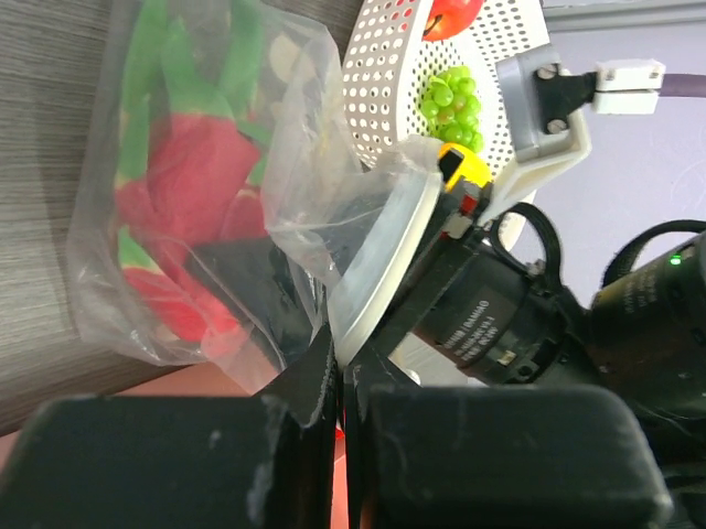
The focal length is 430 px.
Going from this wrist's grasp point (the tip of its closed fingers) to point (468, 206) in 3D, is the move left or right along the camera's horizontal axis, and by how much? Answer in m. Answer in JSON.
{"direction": "right", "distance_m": 0.049}

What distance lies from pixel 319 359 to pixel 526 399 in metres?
0.07

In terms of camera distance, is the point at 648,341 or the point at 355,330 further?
the point at 648,341

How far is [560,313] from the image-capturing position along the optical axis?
0.19m

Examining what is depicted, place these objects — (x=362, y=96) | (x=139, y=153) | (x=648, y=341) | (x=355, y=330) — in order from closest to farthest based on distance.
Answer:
(x=355, y=330) → (x=648, y=341) → (x=139, y=153) → (x=362, y=96)

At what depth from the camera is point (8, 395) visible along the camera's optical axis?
0.760 feet

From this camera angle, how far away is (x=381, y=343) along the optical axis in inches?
7.38

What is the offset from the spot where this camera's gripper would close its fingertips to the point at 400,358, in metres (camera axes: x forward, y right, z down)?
(0.430, 0.066, 0.105)

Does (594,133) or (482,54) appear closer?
(482,54)

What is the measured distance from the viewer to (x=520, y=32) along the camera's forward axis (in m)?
0.47

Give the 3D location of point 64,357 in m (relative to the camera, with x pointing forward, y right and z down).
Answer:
(0.249, -0.168, 0.053)

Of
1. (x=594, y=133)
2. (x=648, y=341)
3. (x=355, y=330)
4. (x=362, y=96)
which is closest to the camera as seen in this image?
(x=355, y=330)

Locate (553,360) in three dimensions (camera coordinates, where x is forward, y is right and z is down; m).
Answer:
(0.183, 0.085, 0.040)

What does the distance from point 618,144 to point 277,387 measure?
0.75 meters

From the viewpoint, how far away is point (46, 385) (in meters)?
0.24

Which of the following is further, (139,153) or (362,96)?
(362,96)

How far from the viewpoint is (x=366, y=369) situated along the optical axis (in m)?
0.09

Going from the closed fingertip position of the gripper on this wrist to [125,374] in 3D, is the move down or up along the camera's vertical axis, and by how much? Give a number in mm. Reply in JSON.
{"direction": "down", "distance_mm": 52}

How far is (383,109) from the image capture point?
31.0 cm

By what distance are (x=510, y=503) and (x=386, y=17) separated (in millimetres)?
358

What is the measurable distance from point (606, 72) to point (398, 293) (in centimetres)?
11.2

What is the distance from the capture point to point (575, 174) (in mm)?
708

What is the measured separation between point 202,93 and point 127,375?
185 millimetres

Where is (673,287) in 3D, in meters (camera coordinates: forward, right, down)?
(0.139, 0.104, 0.007)

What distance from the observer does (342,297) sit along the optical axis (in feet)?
0.42

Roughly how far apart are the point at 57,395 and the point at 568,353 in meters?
0.28

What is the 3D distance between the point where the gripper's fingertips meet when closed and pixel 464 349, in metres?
0.07
